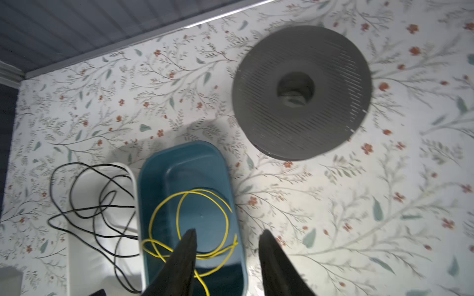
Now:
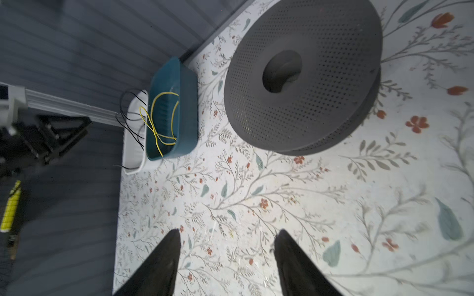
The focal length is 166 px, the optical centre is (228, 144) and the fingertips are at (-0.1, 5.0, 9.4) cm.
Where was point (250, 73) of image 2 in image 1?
[264, 80]
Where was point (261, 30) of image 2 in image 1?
[278, 44]
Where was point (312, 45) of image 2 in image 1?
[325, 77]
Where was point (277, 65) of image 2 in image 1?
[285, 80]
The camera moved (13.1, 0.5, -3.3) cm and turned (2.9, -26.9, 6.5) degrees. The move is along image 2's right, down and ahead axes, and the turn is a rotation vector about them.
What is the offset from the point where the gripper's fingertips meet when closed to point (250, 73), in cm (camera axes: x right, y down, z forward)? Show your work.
Match in image 1: (264, 80)
Lens distortion: small
With the camera's turn undone = (264, 80) rotated by (-2.9, 26.9, -6.5) degrees = (351, 66)
Shift in x = 351 - 250 = 101 px
Pixels from centre = 351 - 228 = 123 px
Depth = (focal length · move right - pixels from centre · move ahead) / shift = (166 · 13.1 - 123 · (-3.3)) / 101 = (2174.6 - (-405.9)) / 101 = 2580.5 / 101 = 25.5 cm
Right of the camera ≈ 3.5 cm
Down from the camera ≈ -10.2 cm
Offset = (right, down, depth) - fingertips = (3.5, -10.2, 25.5) - (-0.1, 5.0, 9.4) = (3.6, -15.2, 16.1) cm
Would the fingertips close on that exact spot? no
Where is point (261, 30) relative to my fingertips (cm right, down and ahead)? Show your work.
Match in image 1: (278, 44)
Lens distortion: small
With the camera's turn undone = (278, 44) rotated by (-2.9, 26.9, -6.5) degrees = (365, 17)
Shift in x = 365 - 261 = 104 px
Pixels from centre = 365 - 228 = 137 px
Depth = (focal length · move right - pixels from centre · move ahead) / shift = (166 · 13.1 - 137 · (-3.3)) / 104 = (2174.6 - (-452.1)) / 104 = 2626.7 / 104 = 25.3 cm
Right of the camera ≈ 5.1 cm
Down from the camera ≈ -16.3 cm
Offset = (right, down, depth) - fingertips = (5.1, -16.3, 25.3) - (-0.1, 5.0, 9.4) = (5.2, -21.3, 15.9) cm
Would the fingertips close on that exact spot? no
